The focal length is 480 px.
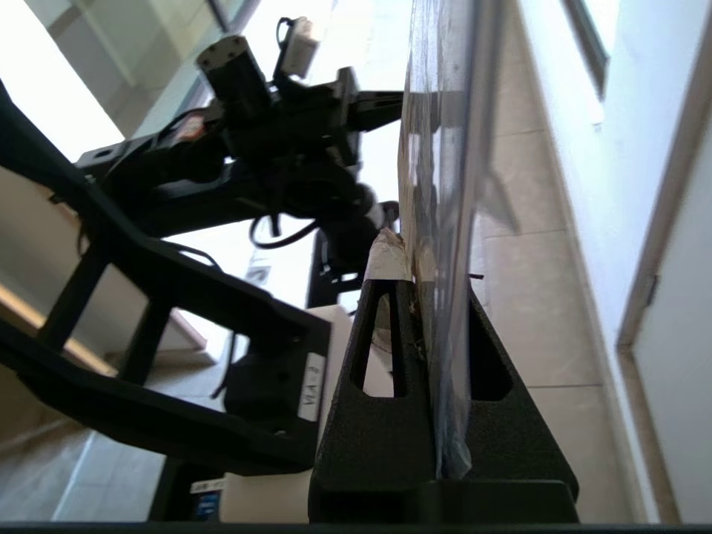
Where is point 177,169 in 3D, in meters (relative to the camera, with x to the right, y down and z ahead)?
(-0.190, -0.104, 0.529)

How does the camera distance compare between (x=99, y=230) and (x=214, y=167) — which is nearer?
(x=99, y=230)

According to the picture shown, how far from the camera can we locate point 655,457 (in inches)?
39.85

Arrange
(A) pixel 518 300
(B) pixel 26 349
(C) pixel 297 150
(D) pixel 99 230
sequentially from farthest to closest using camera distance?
(A) pixel 518 300 > (C) pixel 297 150 > (D) pixel 99 230 > (B) pixel 26 349

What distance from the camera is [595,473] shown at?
119.0 centimetres

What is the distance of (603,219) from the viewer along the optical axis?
1.223m

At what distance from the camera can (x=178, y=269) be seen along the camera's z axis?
0.269 metres

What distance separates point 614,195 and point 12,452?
1993 millimetres

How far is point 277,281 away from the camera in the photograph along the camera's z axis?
180.1 cm

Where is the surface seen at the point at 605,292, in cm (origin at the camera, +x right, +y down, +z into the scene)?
(67.0, 6.9, 127.2)

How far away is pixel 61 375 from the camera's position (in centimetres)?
19.7

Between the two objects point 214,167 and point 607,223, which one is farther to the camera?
point 607,223

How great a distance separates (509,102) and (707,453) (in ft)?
6.316

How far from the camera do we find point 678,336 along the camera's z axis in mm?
862

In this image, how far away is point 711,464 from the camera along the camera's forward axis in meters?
0.767

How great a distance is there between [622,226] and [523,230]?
0.758 m

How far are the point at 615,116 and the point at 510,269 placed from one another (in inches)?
29.38
